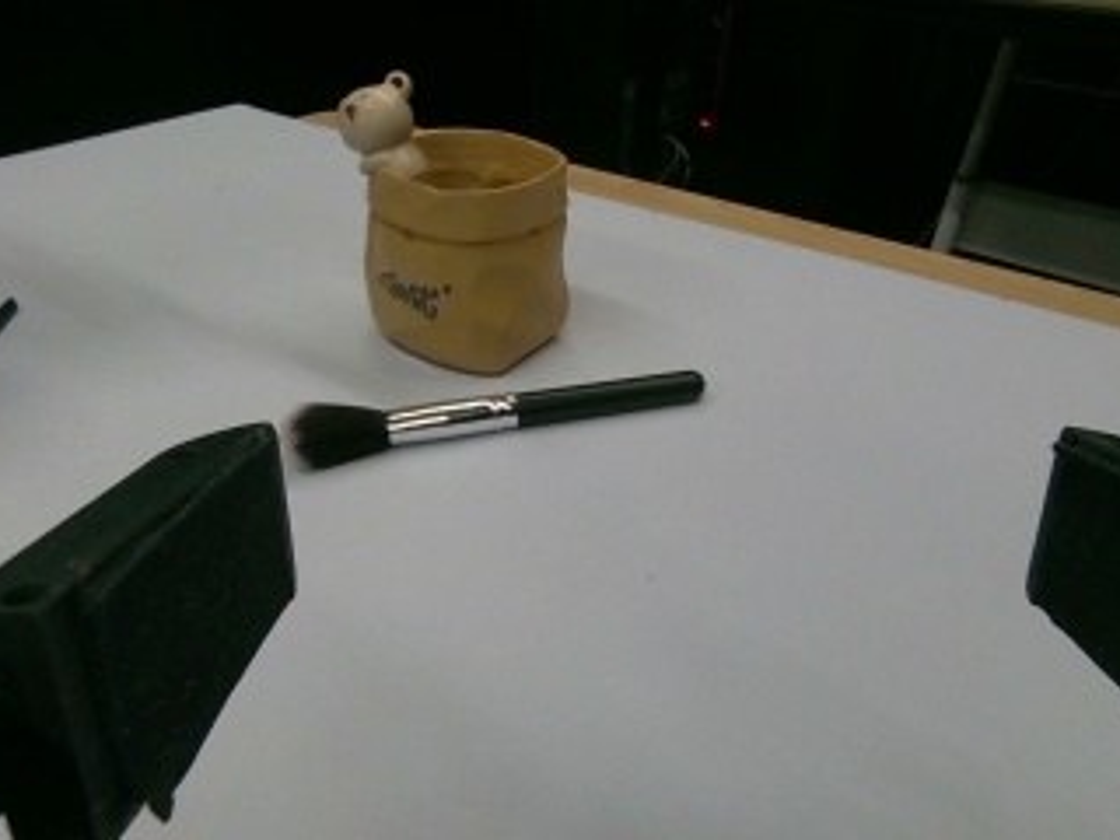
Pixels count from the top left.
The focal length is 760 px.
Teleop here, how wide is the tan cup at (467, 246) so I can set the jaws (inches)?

About 3.0 in across.

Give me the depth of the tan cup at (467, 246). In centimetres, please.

That's 27.2 cm.

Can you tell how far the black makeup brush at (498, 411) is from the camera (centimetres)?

27.0 cm or so.

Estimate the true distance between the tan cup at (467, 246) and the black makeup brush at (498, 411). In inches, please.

Estimated: 2.4 in.

